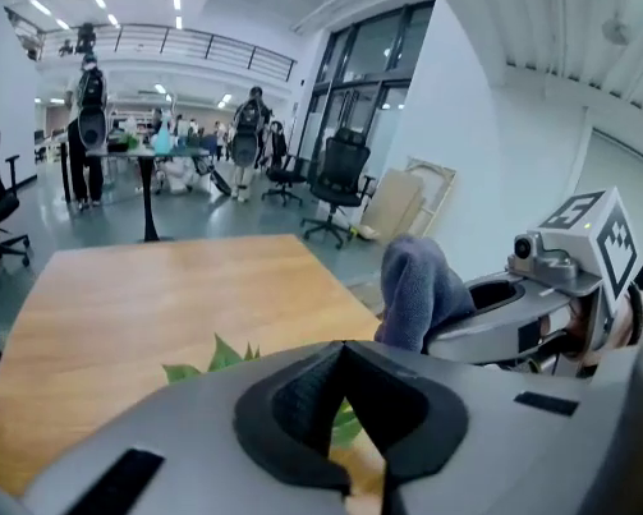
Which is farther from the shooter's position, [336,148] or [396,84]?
[396,84]

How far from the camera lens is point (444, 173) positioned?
2.060m

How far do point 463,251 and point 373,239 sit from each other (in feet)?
3.943

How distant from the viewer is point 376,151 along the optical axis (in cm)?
335.5

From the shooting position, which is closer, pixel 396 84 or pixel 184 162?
pixel 184 162

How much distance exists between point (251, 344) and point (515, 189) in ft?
8.751

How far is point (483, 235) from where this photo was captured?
180.0cm

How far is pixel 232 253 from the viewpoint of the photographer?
72.4 centimetres

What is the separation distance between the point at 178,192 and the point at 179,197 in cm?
10.3

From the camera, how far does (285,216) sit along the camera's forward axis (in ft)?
8.513

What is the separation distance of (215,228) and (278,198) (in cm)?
150.9

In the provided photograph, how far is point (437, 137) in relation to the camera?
6.780ft

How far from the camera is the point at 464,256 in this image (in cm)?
200.4

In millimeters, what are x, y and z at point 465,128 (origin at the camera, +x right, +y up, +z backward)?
(1786, 1635, -1741)

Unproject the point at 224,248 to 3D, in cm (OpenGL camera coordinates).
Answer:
(-38.9, 3.3, -74.0)

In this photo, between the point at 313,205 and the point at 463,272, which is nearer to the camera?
the point at 463,272

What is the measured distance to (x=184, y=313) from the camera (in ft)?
1.473

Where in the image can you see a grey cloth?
(418, 294)

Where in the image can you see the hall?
(88, 128)
